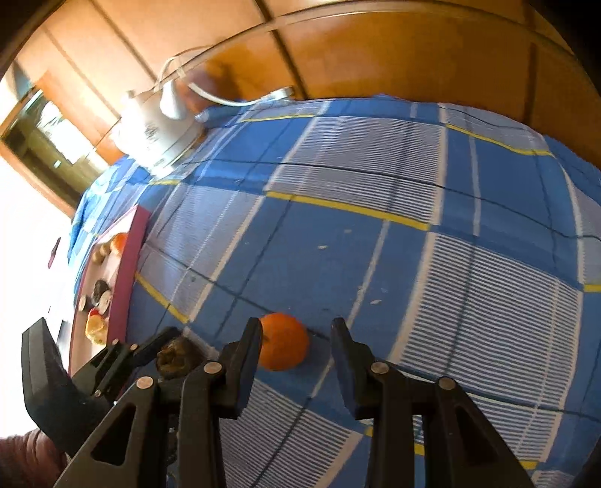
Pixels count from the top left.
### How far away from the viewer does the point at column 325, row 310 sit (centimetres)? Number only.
17

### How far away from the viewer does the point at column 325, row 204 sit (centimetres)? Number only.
21

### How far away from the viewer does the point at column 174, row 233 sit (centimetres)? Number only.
27

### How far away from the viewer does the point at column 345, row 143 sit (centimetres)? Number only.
24

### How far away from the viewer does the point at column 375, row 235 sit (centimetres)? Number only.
18

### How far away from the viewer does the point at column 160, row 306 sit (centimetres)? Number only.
22

